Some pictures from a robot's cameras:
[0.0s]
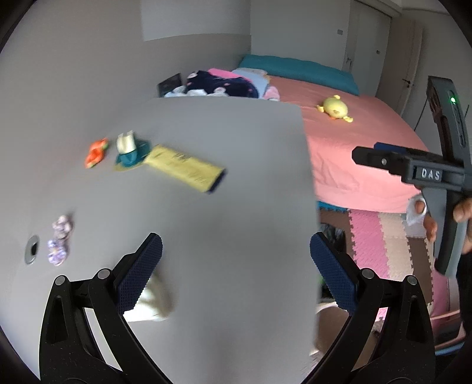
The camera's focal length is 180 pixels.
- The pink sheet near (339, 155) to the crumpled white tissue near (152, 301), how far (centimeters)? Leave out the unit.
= 99.2
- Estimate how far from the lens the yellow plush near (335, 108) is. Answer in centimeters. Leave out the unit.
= 100.4
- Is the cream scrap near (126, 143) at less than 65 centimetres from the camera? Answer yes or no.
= Yes
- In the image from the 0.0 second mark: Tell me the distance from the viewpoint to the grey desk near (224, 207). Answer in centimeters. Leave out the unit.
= 23.9
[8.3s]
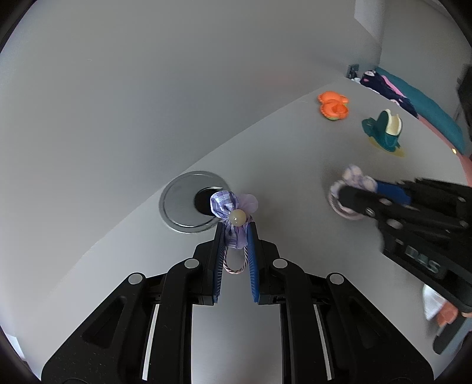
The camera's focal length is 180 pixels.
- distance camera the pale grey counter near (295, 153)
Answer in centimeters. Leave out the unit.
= 19.2
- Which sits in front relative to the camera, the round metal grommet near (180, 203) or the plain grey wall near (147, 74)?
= plain grey wall
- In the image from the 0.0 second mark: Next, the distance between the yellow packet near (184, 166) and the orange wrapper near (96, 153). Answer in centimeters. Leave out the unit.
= 22.5
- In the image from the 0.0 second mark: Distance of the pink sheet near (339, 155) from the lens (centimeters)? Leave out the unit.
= 85.2
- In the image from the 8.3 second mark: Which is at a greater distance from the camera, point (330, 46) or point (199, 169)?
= point (330, 46)
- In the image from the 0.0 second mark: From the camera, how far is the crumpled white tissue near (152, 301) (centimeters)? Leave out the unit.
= 14.7
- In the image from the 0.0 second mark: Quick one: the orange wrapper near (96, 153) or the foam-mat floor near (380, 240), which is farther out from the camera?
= foam-mat floor
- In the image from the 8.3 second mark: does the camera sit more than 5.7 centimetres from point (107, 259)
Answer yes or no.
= Yes
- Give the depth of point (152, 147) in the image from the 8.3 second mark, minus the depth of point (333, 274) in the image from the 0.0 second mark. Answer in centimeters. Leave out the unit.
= 5.8
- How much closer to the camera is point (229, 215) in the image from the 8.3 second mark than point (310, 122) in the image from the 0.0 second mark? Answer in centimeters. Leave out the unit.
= 84.7
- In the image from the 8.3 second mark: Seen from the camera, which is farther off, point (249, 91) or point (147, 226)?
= point (249, 91)
